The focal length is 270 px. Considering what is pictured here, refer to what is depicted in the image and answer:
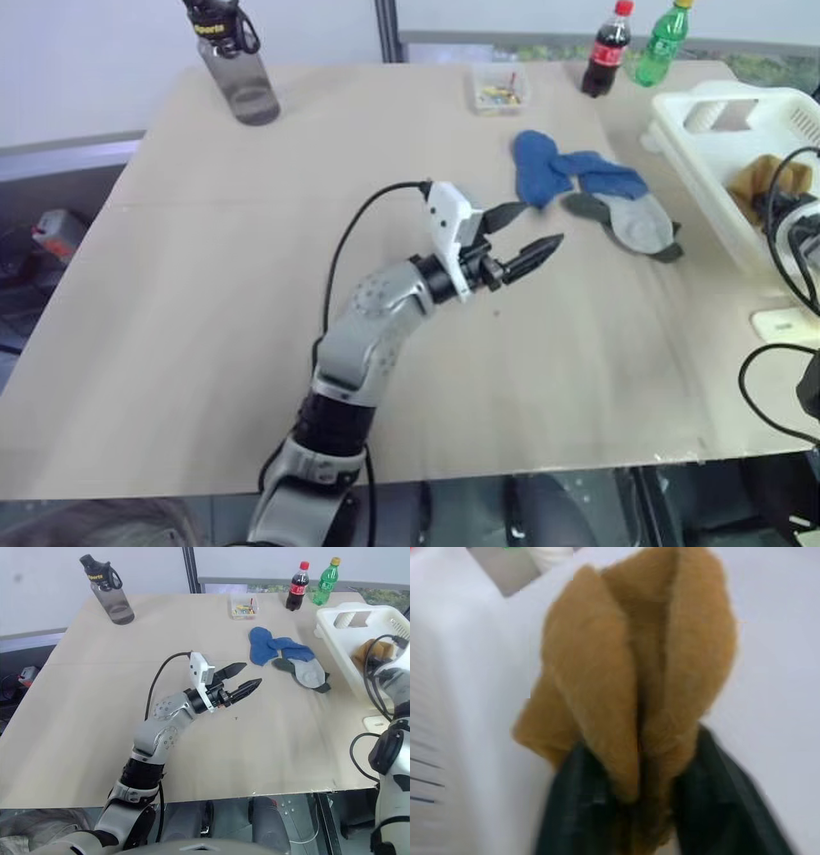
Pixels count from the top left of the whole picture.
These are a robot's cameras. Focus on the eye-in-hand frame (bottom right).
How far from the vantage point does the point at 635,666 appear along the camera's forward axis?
6.5cm

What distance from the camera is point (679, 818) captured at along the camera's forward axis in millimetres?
66

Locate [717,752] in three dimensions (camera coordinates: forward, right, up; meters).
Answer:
(0.062, 0.024, -0.012)

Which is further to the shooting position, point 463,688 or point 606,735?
point 463,688

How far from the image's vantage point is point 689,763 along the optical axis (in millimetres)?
61

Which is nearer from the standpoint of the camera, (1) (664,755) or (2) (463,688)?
(1) (664,755)

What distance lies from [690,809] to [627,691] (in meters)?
0.031

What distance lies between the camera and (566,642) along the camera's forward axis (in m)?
0.064

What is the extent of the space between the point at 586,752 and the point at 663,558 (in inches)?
2.17

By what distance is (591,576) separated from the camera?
0.264 feet

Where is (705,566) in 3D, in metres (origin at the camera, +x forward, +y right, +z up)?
(0.061, 0.021, 0.031)

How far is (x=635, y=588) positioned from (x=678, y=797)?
0.188 ft

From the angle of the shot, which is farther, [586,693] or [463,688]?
[463,688]

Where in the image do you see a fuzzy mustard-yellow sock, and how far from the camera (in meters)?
(636,672), 0.064 meters

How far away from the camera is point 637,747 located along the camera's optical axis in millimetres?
63

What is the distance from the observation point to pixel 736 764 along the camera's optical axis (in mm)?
62

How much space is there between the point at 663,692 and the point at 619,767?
0.020m

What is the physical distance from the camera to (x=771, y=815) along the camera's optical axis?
0.060m
